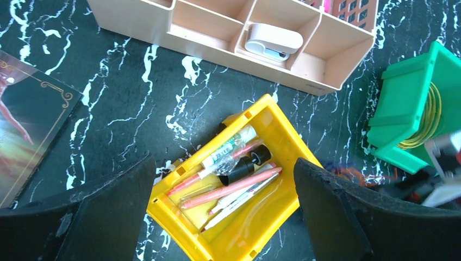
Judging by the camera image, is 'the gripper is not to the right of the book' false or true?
false
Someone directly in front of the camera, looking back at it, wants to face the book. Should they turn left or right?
right
